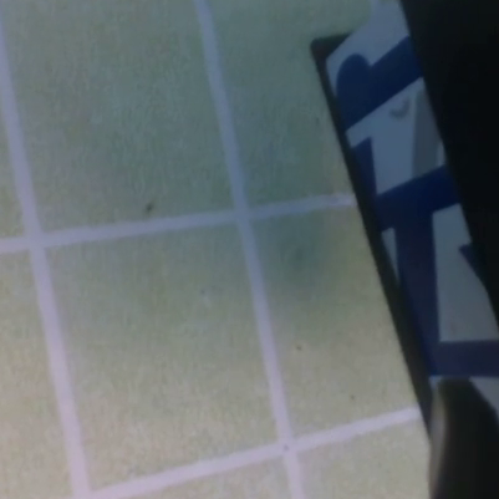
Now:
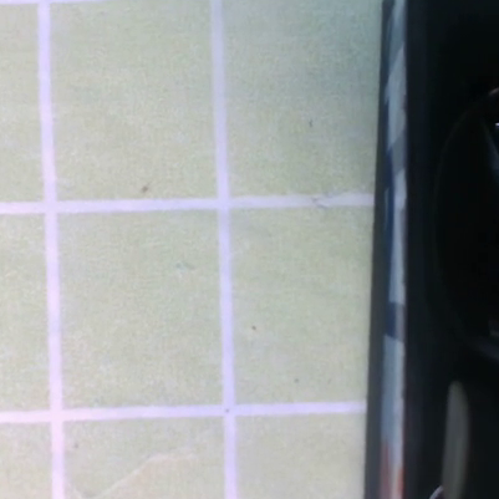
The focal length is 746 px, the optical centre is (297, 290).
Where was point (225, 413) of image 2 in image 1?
[285, 451]
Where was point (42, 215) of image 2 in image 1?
[26, 253]
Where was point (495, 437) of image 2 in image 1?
on the gripper
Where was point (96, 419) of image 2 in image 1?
[135, 495]
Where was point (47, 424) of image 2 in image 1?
out of view
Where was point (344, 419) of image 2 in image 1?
[404, 429]
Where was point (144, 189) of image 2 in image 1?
[149, 208]
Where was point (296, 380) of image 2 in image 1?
[351, 397]
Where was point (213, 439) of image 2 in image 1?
[275, 486]
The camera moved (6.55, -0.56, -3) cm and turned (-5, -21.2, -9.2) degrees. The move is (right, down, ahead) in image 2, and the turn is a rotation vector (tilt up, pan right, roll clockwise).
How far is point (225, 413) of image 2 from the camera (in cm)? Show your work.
In image 1: (285, 451)
Lens distortion: small
With the camera's turn undone = (285, 451) rotated by (5, 21.2, 9.2) degrees = (547, 410)
Parallax in x = 547 - 225 = 322 px
Pixels from centre = 547 - 297 = 250 px
Depth = (focal length * move right - pixels from centre * move ahead) / parallax = (746 * 6.55 - 250 * (-3)) / 322 = (4886.3 - (-750)) / 322 = 5636.3 / 322 = 17.5 cm
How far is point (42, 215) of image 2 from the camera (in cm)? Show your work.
In image 1: (26, 253)
Lens distortion: small
With the camera's turn undone = (26, 253) rotated by (5, 21.2, 9.2) degrees = (325, 172)
Parallax in x = 325 - 42 = 283 px
Pixels from centre = 325 - 297 = 28 px
Depth = (focal length * move right - pixels from centre * move ahead) / parallax = (746 * 6.55 - 28 * (-3)) / 283 = (4886.3 - (-84)) / 283 = 4970.3 / 283 = 17.6 cm
